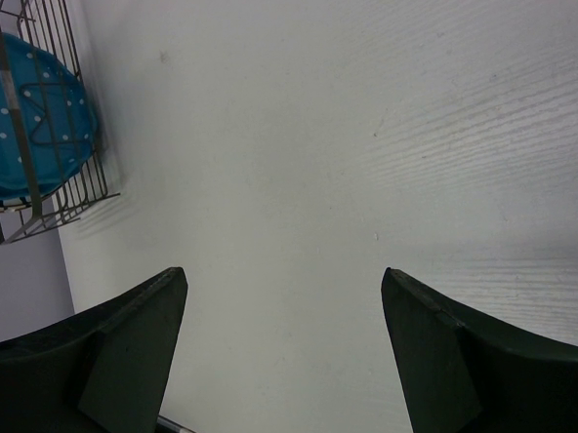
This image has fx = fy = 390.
Between the point at (x=313, y=334) and the point at (x=103, y=328), which is at greater depth? Answer in a sentence. Answer: The point at (x=313, y=334) sits farther back.
Judging from the image, how far is the point at (x=386, y=215) from the point at (x=457, y=406)? Answer in cm. Tell me briefly. Answer: Close to 17.9 cm.
what is distance of the point at (x=464, y=257) to the camera
Answer in cm. Tell me briefly. Answer: Maybe 22.4 cm.
How much larger is the depth of the point at (x=355, y=255) than that of the point at (x=42, y=346)? Answer in cm. Tell me briefly. Answer: 20.4 cm.
Is the point at (x=386, y=215) further away from the camera than the point at (x=457, y=406)? Answer yes or no. Answer: Yes.
Give an estimate of the distance between the point at (x=464, y=257) and the point at (x=42, y=346). Answer in cm. Tell me briefly. Answer: Straight line: 21.3 cm.
